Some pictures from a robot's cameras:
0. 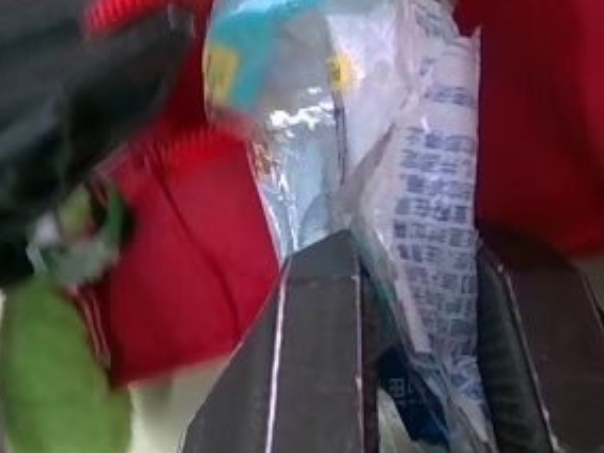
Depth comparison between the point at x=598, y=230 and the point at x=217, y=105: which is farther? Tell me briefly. The point at x=217, y=105 sits farther back.
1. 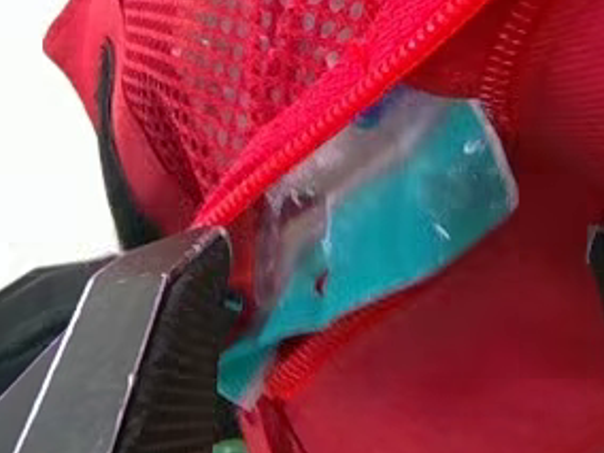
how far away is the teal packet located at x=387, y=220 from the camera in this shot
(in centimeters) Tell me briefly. Somewhere near 10.6 centimetres.
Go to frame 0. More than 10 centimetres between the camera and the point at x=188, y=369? yep
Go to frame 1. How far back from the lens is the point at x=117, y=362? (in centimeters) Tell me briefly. I'd estimate 6.8 centimetres.
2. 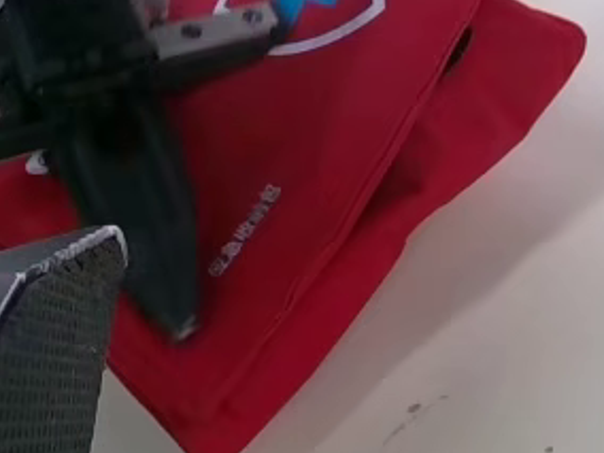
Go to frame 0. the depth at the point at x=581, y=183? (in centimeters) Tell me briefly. It's 9.1 centimetres away.
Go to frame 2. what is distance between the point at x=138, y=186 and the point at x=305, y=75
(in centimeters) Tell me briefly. 6.1 centimetres
